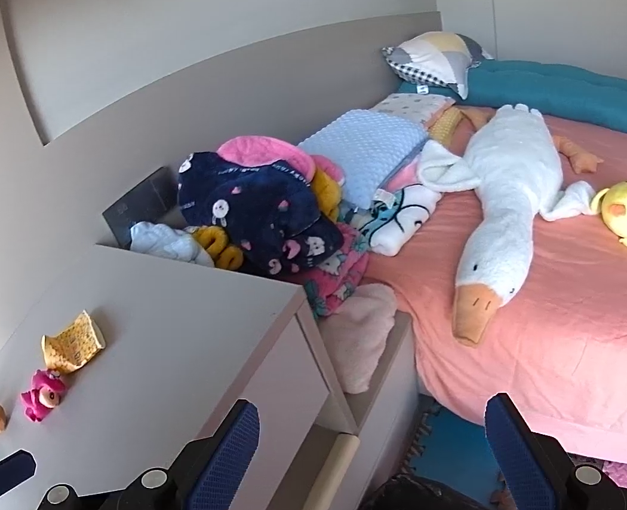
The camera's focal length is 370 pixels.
need distance pixel (446, 321) to pixel (409, 357)
In centimetres, please. Answer: around 13.1cm
Of the two, pixel (100, 140) and pixel (409, 357), which one is farther back? Answer: pixel (409, 357)
Estimate depth: pixel (372, 67). In centimetres, please. Answer: around 142.4cm
Is pixel (536, 478) or pixel (269, 152) the nearer one? Answer: pixel (536, 478)
Would you say pixel (446, 321) lies more than 28cm from where the camera is? (Y/N) Answer: Y
What's the camera's distance to pixel (475, 451)? In centimetres, please. Answer: around 80.4cm
